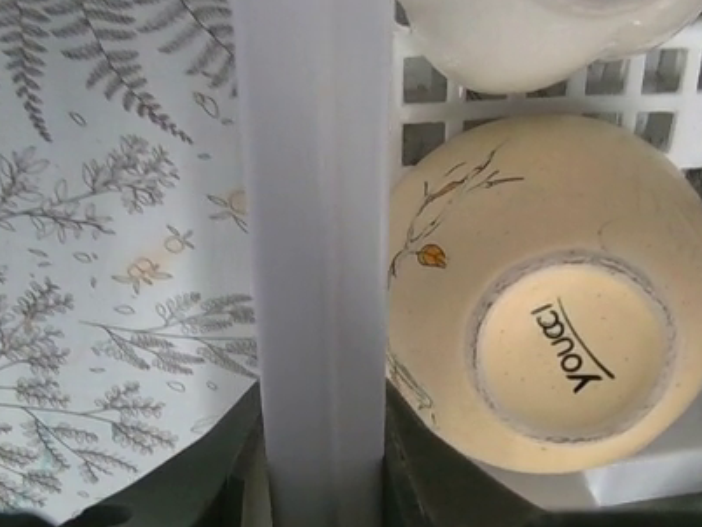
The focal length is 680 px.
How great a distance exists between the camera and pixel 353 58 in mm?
75

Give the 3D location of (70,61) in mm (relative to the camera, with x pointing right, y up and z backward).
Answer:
(-83, 60, -202)

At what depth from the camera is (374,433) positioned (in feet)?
0.310

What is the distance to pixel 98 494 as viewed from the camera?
0.268m

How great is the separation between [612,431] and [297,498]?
0.098 m

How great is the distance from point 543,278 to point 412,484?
0.282ft

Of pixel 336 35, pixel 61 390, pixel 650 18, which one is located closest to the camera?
pixel 336 35

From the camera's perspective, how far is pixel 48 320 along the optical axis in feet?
0.767

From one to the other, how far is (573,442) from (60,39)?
0.593 ft

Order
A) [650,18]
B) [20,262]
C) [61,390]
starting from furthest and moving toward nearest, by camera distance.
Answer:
1. [61,390]
2. [20,262]
3. [650,18]

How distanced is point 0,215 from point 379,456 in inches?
6.79

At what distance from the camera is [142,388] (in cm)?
25.2

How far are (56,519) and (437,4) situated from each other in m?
0.242

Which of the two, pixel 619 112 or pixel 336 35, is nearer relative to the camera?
pixel 336 35

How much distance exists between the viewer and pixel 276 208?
82 mm

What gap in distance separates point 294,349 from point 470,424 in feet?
0.313

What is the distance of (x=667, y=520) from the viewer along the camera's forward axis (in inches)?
1.33

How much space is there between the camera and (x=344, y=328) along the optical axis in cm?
8.8

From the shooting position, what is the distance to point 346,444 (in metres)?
0.095

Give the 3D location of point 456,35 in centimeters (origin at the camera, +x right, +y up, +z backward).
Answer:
(2.5, 5.4, -16.4)

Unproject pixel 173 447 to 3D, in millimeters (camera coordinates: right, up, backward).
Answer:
(-71, -73, -265)

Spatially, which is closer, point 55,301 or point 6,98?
point 6,98

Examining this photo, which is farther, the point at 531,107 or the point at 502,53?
the point at 531,107
